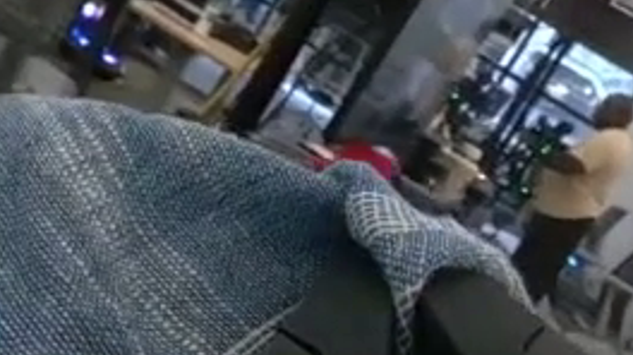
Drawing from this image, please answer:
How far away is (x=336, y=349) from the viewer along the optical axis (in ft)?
0.235

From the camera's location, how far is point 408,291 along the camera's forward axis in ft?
0.291

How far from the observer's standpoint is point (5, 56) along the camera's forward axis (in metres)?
2.675

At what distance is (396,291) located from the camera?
8.9cm

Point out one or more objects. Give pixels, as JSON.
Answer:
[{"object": "person", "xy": [579, 183]}]

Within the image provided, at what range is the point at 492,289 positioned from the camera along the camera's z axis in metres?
0.086

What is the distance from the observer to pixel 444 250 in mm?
96

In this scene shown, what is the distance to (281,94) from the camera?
48.56 inches

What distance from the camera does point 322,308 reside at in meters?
0.080

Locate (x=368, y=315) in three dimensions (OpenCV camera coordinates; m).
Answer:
(0.005, 0.014, 0.080)
